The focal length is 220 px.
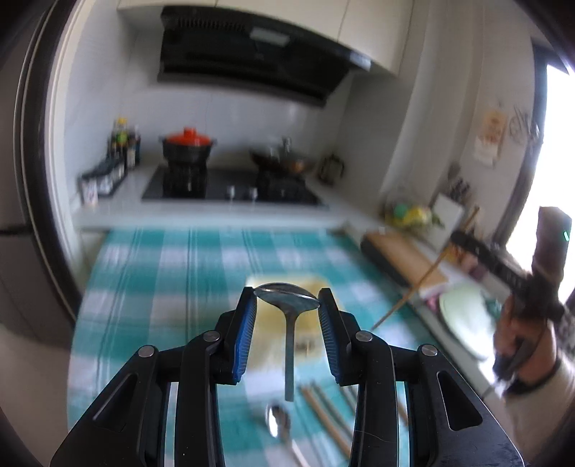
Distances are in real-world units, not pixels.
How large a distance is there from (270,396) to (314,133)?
4.243ft

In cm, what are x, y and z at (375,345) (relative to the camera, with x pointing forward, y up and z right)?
(6.9, -3.9, 3.2)

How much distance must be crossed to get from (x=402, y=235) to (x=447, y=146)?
20.00 inches

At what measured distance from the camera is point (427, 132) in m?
0.870

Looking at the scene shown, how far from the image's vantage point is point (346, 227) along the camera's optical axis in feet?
2.912

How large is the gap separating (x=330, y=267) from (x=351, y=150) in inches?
31.01

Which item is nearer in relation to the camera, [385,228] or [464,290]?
[464,290]

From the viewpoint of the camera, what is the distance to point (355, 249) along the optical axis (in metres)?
0.817

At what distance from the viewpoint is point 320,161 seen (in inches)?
52.56

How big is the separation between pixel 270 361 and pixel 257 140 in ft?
3.602

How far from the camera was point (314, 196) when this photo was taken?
103.5 centimetres

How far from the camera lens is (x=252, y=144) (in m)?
1.134

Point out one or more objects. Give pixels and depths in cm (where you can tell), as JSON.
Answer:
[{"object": "checked tablecloth", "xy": [151, 273], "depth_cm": 47.3}, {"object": "metal spoon", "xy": [289, 319]}]

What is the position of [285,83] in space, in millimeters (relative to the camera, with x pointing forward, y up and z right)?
(902, 759, -1)

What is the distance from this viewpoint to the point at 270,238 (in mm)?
737

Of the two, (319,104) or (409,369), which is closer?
(409,369)

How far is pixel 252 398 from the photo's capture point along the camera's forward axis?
0.303 m

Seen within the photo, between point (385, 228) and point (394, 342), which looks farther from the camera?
point (385, 228)
